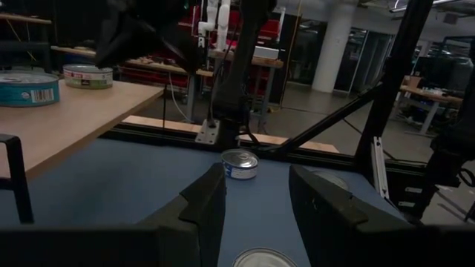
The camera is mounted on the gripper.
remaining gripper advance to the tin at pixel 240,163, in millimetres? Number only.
370
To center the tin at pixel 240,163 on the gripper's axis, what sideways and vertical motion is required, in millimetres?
left by 8, down by 177
